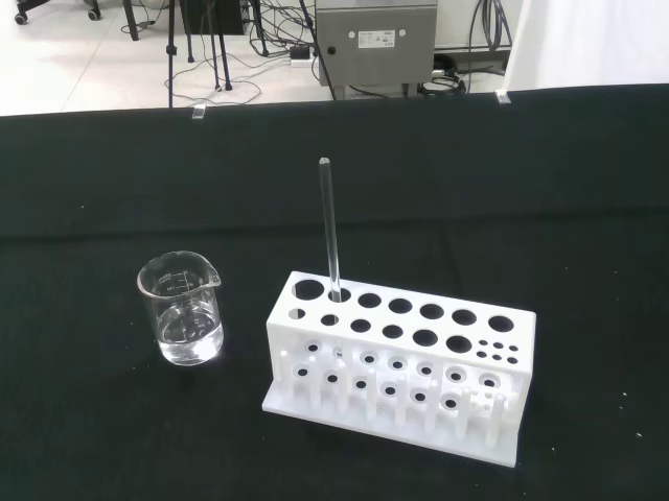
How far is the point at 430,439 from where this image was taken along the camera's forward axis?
1.848 ft

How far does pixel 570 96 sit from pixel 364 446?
738 millimetres

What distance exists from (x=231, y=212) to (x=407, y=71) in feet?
6.253

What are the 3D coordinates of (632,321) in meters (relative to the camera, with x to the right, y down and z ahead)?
(0.307, 0.074, 0.671)

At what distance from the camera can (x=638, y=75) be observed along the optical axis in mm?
1605

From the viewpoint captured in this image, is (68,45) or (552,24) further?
(68,45)

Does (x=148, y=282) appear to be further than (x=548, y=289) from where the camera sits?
No

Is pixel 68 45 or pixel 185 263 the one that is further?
pixel 68 45

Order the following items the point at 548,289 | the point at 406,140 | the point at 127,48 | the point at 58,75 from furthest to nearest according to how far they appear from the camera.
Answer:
the point at 127,48, the point at 58,75, the point at 406,140, the point at 548,289

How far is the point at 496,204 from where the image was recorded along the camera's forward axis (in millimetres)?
832

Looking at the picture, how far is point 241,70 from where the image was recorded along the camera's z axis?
289.0 centimetres

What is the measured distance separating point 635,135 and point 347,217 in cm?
46.7

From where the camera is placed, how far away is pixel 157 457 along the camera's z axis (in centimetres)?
56.4

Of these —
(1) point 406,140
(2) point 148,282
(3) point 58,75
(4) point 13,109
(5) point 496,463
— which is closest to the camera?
(5) point 496,463

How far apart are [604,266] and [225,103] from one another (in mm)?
2164

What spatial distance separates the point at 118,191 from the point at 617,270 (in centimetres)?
64.3

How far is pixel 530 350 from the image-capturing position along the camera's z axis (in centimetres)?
53.1

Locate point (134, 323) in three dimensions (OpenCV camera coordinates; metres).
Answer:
(-0.218, 0.077, 0.687)

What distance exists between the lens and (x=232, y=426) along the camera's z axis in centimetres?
58.6

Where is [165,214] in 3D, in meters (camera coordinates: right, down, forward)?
(-0.225, -0.049, 0.836)

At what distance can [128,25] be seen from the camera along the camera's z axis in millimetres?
3272

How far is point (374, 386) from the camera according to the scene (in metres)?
0.547

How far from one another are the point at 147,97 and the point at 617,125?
83.98 inches
